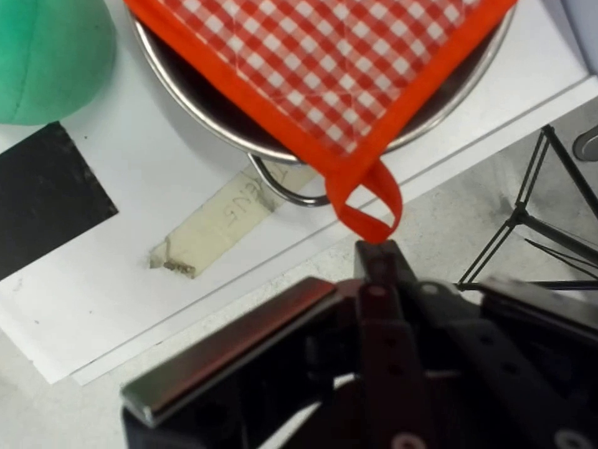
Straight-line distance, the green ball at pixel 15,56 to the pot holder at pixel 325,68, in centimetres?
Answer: As the crow flies, the green ball at pixel 15,56 to the pot holder at pixel 325,68 is 9.7 cm.
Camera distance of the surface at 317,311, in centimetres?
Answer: Seen from the camera, the surface at 317,311 lies at a depth of 11.8 cm.
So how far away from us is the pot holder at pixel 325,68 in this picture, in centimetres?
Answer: The pot holder at pixel 325,68 lies at roughly 14.5 cm from the camera.
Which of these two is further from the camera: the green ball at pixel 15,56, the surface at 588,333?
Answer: Of the green ball at pixel 15,56 and the surface at 588,333, the one with the larger depth is the green ball at pixel 15,56.
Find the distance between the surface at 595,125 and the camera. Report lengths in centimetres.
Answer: In camera coordinates, the surface at 595,125 has a depth of 111.7 cm.
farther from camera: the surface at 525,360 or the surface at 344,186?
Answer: Of the surface at 525,360 and the surface at 344,186, the camera is farther from the surface at 344,186.
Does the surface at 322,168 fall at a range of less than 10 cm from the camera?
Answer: no
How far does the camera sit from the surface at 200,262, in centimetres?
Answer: The estimated depth of the surface at 200,262 from the camera is 22.4 cm.
